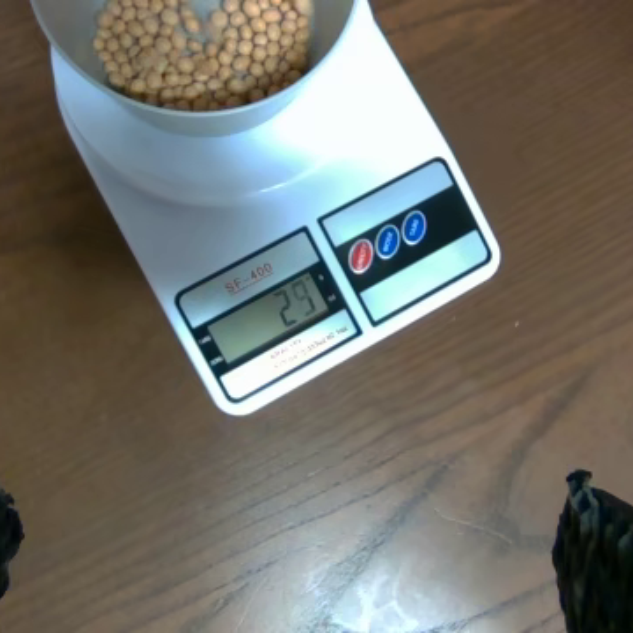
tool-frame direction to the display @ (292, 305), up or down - Down.
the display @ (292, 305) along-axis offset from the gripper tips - 16.3 cm.
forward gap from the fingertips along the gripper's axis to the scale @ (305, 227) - 17.9 cm.
